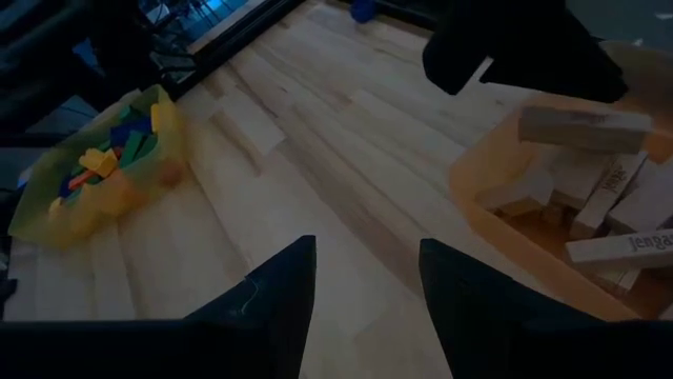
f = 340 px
Prompt: Relative to the gripper, is the tan wooden block at (611, 132) on the left? Format: JSON
Response: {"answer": false}

Prompt: Camera distance of the tan wooden block at (611, 132), in metres? Round it. Format: JSON
Response: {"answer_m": 0.22}

